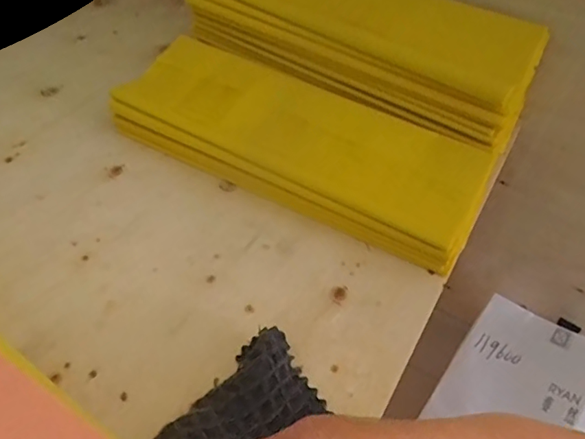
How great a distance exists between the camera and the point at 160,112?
528 mm

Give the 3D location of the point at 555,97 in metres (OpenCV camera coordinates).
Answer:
(0.292, -0.136, 0.590)

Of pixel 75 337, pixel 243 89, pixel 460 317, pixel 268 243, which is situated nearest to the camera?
pixel 75 337

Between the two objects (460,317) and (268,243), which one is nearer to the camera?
(268,243)

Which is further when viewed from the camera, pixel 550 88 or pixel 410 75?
pixel 550 88

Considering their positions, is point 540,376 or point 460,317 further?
point 460,317

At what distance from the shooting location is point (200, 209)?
1.646 ft

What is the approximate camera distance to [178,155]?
1.756 feet

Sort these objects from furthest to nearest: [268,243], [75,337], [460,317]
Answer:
[460,317], [268,243], [75,337]

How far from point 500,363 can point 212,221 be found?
0.46 m

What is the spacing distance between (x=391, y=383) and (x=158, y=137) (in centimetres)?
32.0

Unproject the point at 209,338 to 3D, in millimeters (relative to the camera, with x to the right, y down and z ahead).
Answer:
(-66, 94, 418)

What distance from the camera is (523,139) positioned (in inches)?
25.54

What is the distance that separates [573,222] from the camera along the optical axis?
2.238 ft

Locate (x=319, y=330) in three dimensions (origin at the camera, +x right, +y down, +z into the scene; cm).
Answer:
(2.2, 8.9, 42.7)

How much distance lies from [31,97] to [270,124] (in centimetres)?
29.0

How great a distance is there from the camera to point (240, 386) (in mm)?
368

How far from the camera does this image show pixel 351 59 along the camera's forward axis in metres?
0.54

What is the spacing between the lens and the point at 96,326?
0.42 m

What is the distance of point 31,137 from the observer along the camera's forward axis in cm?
55.4

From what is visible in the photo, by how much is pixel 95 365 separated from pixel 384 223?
0.26 m

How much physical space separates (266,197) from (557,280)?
1.597 ft

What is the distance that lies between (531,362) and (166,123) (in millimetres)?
558
